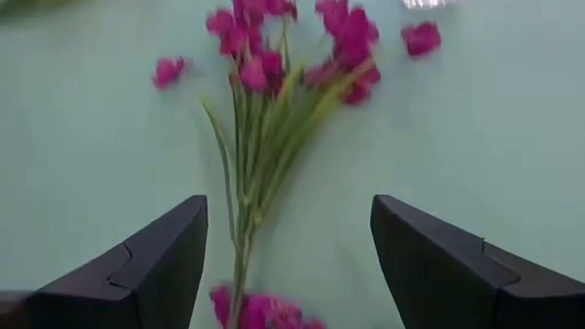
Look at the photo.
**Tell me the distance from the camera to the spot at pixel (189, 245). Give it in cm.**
8.2

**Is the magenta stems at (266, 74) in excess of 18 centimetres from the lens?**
Yep.

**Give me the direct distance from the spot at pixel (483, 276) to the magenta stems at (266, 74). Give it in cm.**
22.5

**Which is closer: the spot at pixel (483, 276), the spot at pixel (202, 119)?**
spot at pixel (483, 276)

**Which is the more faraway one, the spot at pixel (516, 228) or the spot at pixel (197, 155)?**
spot at pixel (197, 155)

